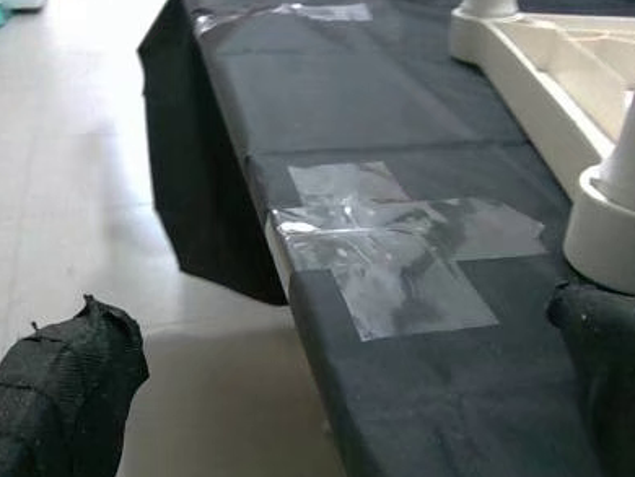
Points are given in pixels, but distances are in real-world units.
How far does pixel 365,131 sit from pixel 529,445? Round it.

My estimate is 26 cm.

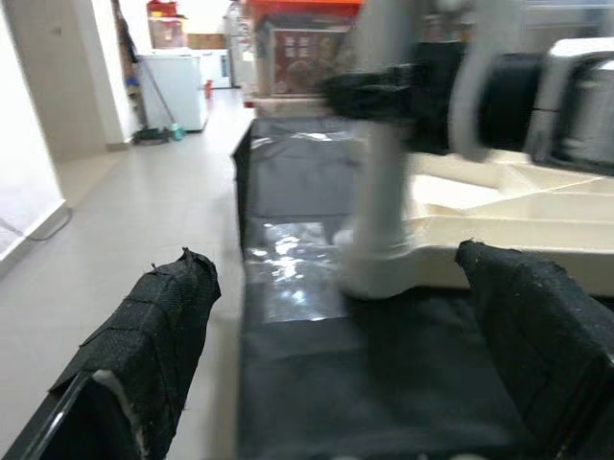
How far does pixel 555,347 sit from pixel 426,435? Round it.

My estimate is 14 cm.

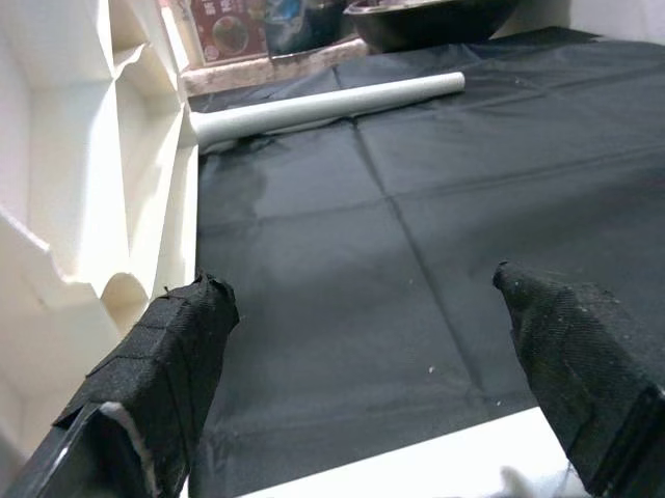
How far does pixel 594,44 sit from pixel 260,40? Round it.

My estimate is 77 cm.

